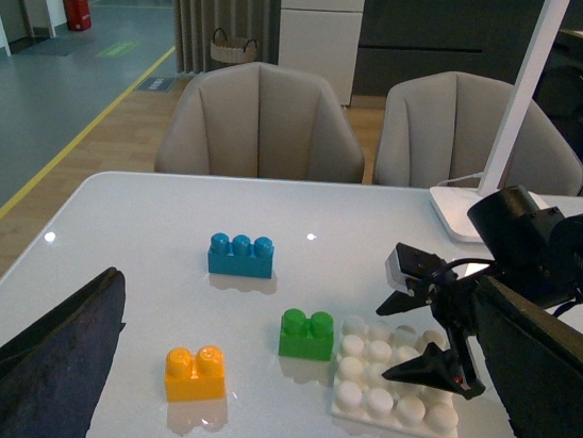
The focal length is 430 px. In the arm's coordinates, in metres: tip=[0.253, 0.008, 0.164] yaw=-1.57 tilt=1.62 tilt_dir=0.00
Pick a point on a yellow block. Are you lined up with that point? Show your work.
Yellow block: at (195, 373)
Going straight down, the gripper lands: below the image
Gap right in the image ~ -0.064 m
Gap up in the image ~ 0.226 m
Image right, in the arm's axes = (cos(yaw), sin(yaw)) = (cos(-1.57), sin(-1.57)) = (0.001, -1.000)
Image up, in the arm's axes = (-sin(yaw), cos(yaw)) = (1.000, 0.001)
Move = gap right * image right + gap up * image up = -0.064 * (0.001, -1.000) + 0.226 * (1.000, 0.001) = (0.226, 0.064) m
New position = tip + move = (0.253, 0.008) + (0.226, 0.064) = (0.479, 0.072) m
Distance to move = sqrt(0.226**2 + 0.064**2) = 0.235 m
Lined up (within 0.02 m)? 0.235 >= 0.02, so no
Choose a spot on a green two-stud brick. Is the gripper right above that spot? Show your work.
Green two-stud brick: at (307, 335)
Going straight down, the gripper lands: below the image
Gap right in the image ~ 0.059 m
Gap up in the image ~ 0.280 m
Image right, in the arm's axes = (cos(yaw), sin(yaw)) = (cos(-1.57), sin(-1.57)) = (0.001, -1.000)
Image up, in the arm's axes = (-sin(yaw), cos(yaw)) = (1.000, 0.001)
Move = gap right * image right + gap up * image up = 0.059 * (0.001, -1.000) + 0.280 * (1.000, 0.001) = (0.280, -0.059) m
New position = tip + move = (0.253, 0.008) + (0.280, -0.059) = (0.533, -0.051) m
Distance to move = sqrt(0.280**2 + (-0.059)**2) = 0.286 m
Lined up (within 0.02 m)? 0.286 >= 0.02, so no
